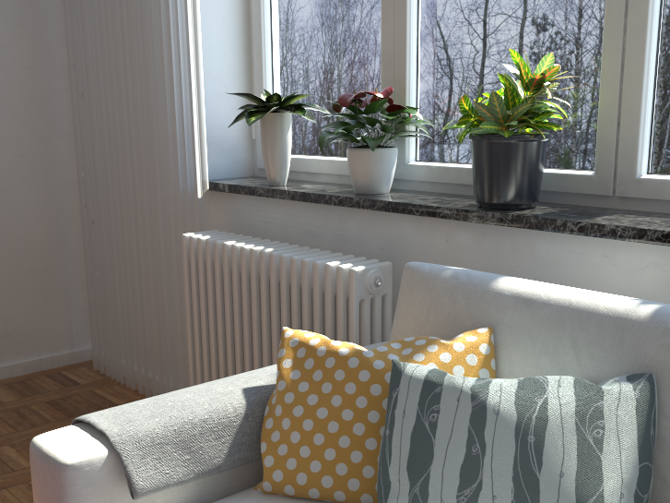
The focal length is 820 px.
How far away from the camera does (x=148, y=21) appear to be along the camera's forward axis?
303 cm

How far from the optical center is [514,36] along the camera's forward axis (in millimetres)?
2239

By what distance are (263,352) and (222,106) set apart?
3.34ft

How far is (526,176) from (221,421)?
3.15 ft

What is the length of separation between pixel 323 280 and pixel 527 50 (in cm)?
82

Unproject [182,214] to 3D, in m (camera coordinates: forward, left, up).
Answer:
(3.00, 0.56, 0.13)

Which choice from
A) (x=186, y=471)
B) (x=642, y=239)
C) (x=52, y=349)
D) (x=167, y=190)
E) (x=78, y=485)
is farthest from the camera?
(x=52, y=349)

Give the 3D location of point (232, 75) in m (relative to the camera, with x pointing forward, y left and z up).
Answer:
(3.04, 0.38, 0.64)

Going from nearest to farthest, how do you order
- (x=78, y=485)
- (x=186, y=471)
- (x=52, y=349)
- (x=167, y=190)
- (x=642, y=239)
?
1. (x=78, y=485)
2. (x=186, y=471)
3. (x=642, y=239)
4. (x=167, y=190)
5. (x=52, y=349)

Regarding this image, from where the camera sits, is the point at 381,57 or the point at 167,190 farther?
the point at 167,190

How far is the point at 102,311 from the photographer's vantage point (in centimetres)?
363

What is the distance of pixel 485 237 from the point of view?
2.07 metres

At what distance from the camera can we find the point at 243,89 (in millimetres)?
3079

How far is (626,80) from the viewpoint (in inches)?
77.7

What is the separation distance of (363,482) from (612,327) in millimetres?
526

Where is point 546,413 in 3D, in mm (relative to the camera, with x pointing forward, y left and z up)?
(1303, -340, -260)

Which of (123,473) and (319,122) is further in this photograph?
(319,122)

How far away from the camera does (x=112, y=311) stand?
140 inches

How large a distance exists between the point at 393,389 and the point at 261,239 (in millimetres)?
1290

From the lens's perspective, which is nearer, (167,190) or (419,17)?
(419,17)

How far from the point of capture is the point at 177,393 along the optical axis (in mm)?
1672

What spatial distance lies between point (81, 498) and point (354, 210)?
4.12 ft

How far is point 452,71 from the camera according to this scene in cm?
241
